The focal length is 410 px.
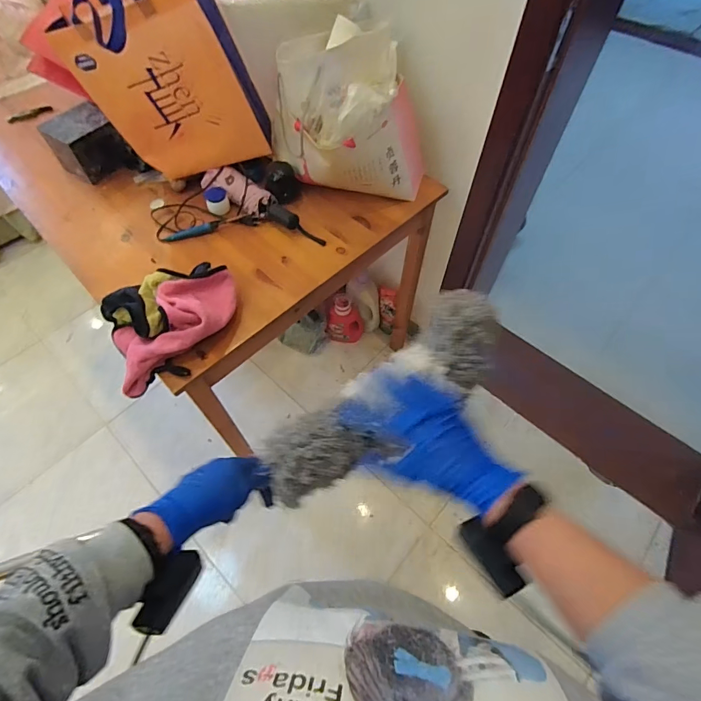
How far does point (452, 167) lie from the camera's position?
3.046ft

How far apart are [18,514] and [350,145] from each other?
1401 mm

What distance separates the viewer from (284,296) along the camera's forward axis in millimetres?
781

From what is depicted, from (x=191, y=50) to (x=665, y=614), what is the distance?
935 mm

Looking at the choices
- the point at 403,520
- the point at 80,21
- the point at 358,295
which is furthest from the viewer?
the point at 358,295

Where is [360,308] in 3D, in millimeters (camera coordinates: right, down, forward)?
(35, -153, 1460)

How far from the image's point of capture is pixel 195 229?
859 millimetres

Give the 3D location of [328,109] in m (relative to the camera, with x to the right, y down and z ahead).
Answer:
(-0.040, -0.422, 0.690)

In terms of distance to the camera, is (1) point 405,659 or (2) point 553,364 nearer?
(1) point 405,659

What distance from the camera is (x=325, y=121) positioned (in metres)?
0.709

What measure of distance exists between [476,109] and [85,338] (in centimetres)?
145.8

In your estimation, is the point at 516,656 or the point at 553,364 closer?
the point at 516,656

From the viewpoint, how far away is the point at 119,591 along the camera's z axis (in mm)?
337

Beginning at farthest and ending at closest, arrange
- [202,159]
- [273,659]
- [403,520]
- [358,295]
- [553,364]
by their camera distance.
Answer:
[553,364]
[358,295]
[403,520]
[202,159]
[273,659]

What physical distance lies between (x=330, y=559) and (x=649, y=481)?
1.043 metres

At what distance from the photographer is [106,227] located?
867 millimetres

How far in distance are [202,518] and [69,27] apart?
0.786m

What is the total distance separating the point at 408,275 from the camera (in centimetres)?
116.3

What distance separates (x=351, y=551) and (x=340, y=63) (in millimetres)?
1182

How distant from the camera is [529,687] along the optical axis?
225 millimetres

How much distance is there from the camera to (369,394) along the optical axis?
515mm

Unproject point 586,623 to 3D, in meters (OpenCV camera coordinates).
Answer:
(0.186, 0.214, 0.333)

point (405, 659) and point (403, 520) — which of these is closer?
point (405, 659)
